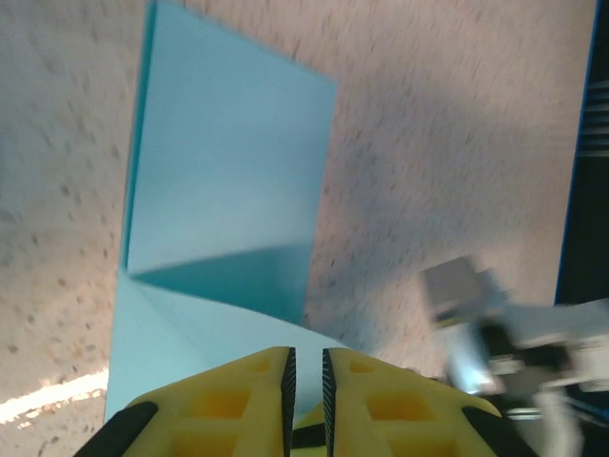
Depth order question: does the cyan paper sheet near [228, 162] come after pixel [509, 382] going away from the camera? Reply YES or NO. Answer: YES
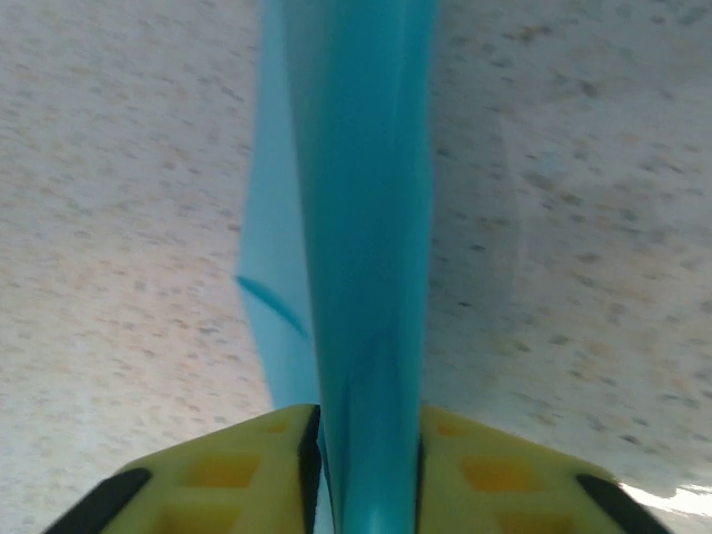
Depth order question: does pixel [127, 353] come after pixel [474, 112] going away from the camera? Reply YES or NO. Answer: YES
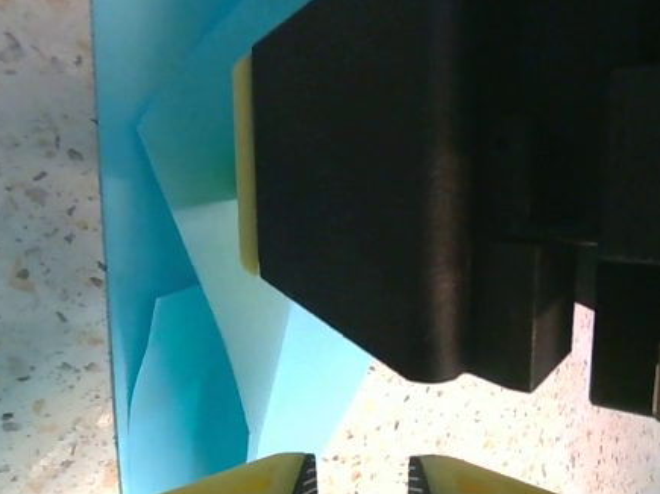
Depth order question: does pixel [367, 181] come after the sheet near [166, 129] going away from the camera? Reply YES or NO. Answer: NO
